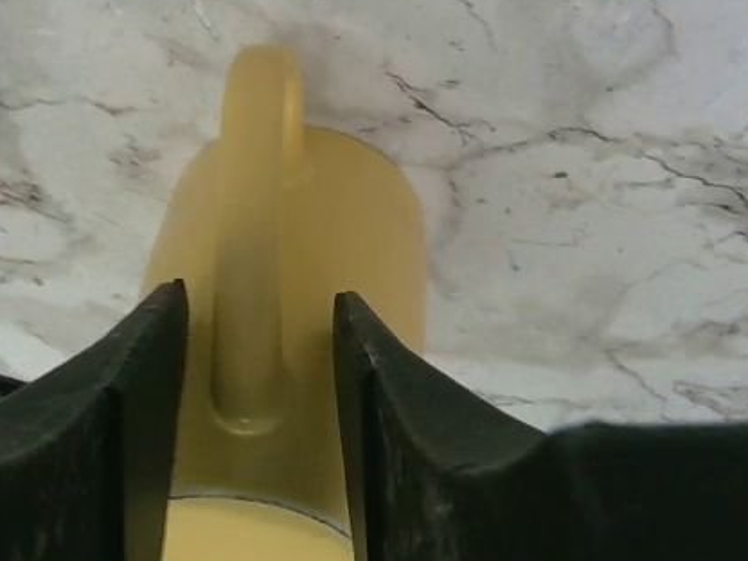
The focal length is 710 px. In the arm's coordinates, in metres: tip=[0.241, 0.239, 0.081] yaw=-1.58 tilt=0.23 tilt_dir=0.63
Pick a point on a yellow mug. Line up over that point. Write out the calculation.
Yellow mug: at (292, 214)
Where the gripper would land: (260, 304)
Gap right in the image ≈ 0.003 m
Gap up in the image ≈ 0.004 m
Image right, in the arm's axes = (cos(yaw), sin(yaw)) = (cos(-1.58), sin(-1.58)) = (-0.009, -1.000)
Image up, in the arm's axes = (-sin(yaw), cos(yaw)) = (1.000, -0.009)
Move = gap right × image right + gap up × image up = 0.003 × (-0.009, -1.000) + 0.004 × (1.000, -0.009) = (0.004, -0.003) m
New position = tip + move = (0.241, 0.239) + (0.004, -0.003) = (0.245, 0.236) m
Length of the move = √(0.004² + (-0.003)²) = 0.005 m
Lined up already (within 0.02 m)? 0.005 < 0.02, so yes
